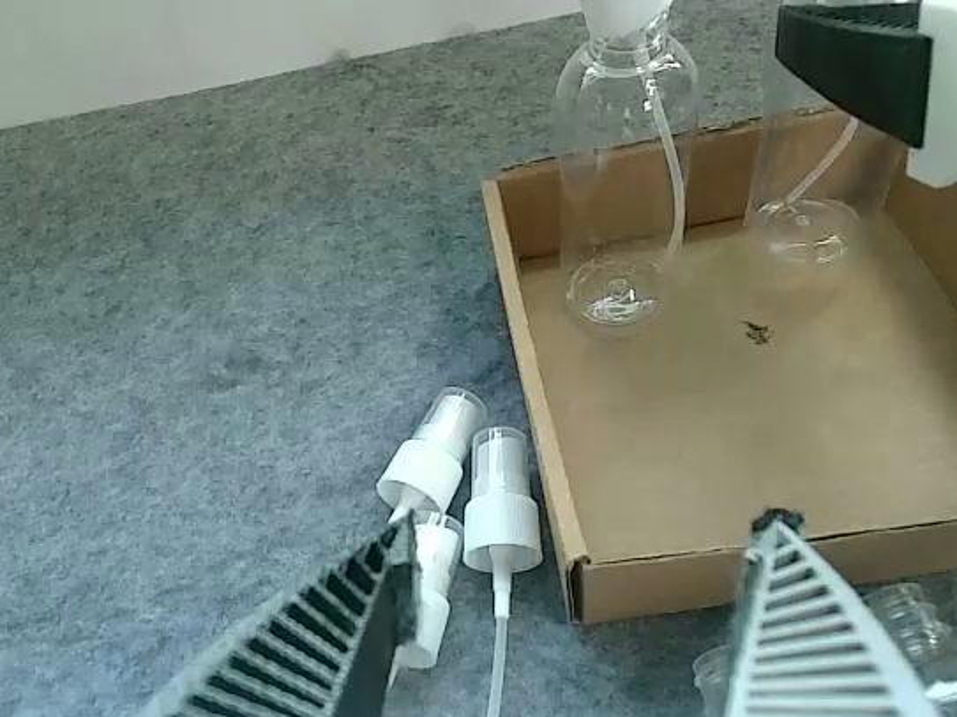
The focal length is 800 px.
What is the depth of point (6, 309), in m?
0.345
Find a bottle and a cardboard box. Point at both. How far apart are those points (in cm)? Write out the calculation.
Bottle: pixel (627, 83), depth ≈ 21.7 cm
Cardboard box: pixel (859, 419), depth ≈ 24.8 cm
Difference across the image ≈ 12.0 cm
Depth difference = 24.8 - 21.7 = 3.1 cm
Distance = sqrt(difference across the image^2 + depth difference^2) = sqrt(12.0^2 + 3.1^2) = 12.4 cm
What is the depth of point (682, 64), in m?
0.223
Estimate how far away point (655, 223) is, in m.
0.272
